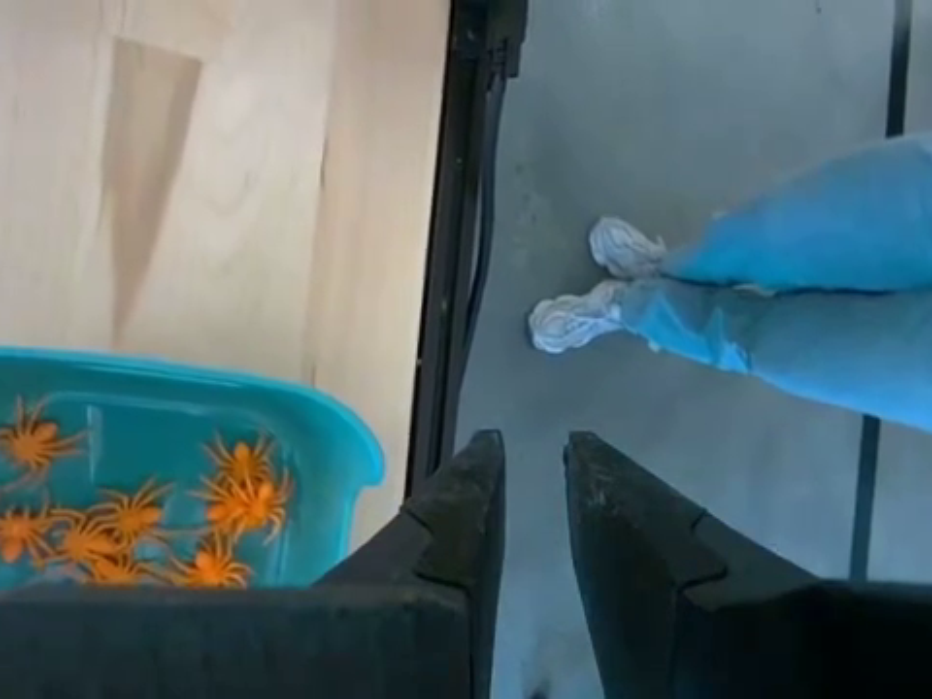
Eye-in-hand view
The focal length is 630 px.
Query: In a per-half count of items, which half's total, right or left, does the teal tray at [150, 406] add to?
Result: left
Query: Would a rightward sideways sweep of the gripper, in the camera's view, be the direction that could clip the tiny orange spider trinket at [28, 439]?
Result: no
